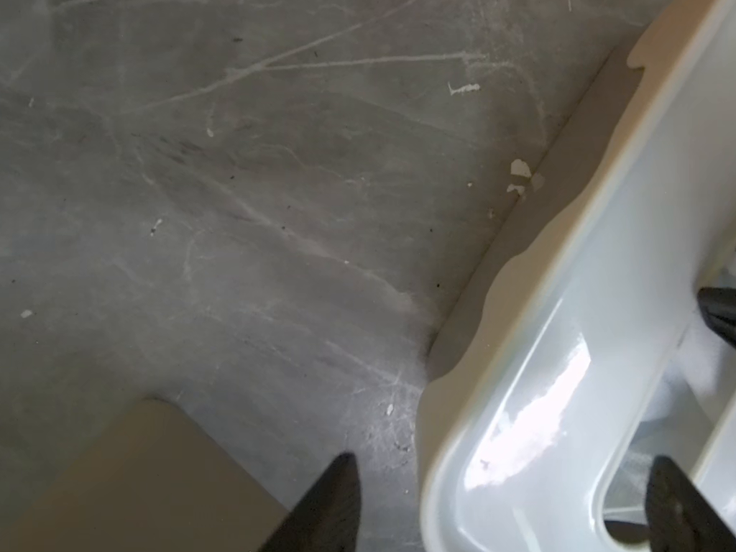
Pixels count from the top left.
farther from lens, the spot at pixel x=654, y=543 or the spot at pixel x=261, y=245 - The spot at pixel x=261, y=245.
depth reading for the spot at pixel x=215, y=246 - 21.1 cm.
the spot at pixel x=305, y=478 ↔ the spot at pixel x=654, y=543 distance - 16.8 cm.
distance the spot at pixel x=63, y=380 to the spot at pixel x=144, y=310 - 3.8 cm.
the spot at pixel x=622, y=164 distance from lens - 10.9 cm.
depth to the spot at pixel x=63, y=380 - 22.6 cm.
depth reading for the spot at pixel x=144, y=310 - 21.8 cm.
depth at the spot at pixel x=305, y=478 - 22.8 cm.
